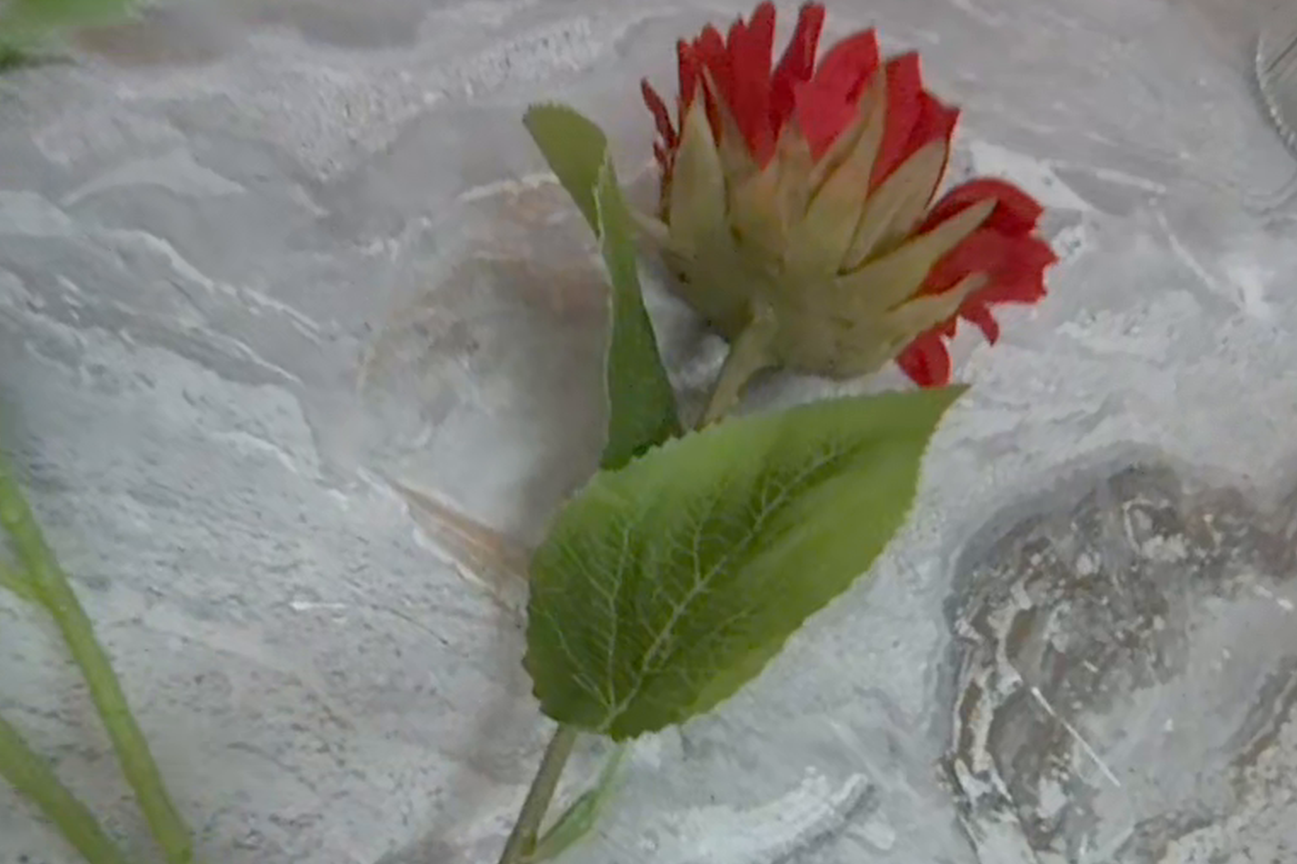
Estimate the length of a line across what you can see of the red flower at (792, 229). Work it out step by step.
Physical size ≈ 6.1 cm
Endpoints: (698, 308), (944, 102)
Size in pixels = √((944 − 698)² + (308 − 102)²) = 321 px
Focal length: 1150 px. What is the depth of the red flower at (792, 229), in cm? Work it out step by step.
Depth = focal length × physical size / size in pixels = 1150 × 6.1 / 321 = 21.9 cm
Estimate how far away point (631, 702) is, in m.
0.196
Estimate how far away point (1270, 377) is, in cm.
30.5
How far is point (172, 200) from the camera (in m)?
0.254
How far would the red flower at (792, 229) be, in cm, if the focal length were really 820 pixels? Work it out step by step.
Depth = focal length × physical size / size in pixels = 820 × 6.1 / 321 = 15.6 cm
